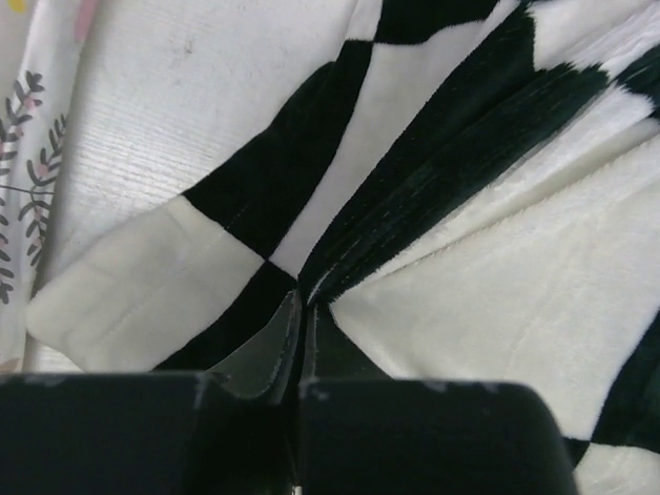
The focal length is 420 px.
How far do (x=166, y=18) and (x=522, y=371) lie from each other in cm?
33.6

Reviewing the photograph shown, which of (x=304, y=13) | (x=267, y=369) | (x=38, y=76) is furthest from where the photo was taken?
(x=304, y=13)

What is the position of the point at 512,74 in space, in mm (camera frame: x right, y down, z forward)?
(105, -100, 240)

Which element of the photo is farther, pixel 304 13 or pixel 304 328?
pixel 304 13

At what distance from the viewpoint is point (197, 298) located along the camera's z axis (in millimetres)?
249

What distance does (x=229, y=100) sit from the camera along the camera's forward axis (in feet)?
0.891

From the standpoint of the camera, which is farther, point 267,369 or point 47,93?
point 47,93

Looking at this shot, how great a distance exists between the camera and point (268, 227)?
0.886 ft

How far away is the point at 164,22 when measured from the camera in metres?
0.257

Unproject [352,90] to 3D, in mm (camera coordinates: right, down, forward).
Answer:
(15, -108, 286)

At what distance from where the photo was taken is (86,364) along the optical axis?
0.744ft

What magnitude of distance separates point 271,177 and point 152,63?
101 millimetres

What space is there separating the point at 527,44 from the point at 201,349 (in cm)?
26.3

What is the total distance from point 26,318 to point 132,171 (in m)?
0.102

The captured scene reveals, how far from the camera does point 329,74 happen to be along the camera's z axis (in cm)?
28.8

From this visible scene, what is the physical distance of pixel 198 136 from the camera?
266 mm

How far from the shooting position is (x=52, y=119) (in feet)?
0.690

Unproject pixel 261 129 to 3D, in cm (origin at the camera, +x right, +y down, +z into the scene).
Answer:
(-4.7, -8.0, 28.1)

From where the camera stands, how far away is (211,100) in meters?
0.268

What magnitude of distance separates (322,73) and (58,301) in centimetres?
21.9

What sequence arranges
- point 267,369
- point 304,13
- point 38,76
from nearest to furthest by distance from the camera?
point 267,369 < point 38,76 < point 304,13

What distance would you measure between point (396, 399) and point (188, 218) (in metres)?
0.251

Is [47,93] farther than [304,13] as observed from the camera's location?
No
